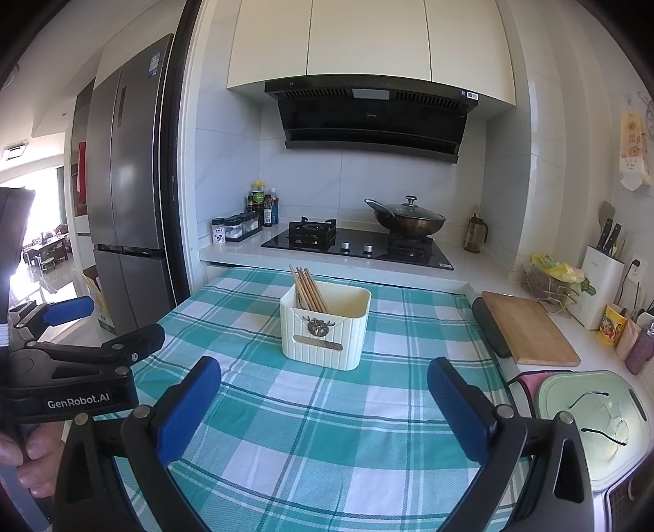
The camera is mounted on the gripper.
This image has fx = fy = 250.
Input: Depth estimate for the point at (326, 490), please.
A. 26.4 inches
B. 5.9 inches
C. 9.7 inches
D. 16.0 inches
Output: C
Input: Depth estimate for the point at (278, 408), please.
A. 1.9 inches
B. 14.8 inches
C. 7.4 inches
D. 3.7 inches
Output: B
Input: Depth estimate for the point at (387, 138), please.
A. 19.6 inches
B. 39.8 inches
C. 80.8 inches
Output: B
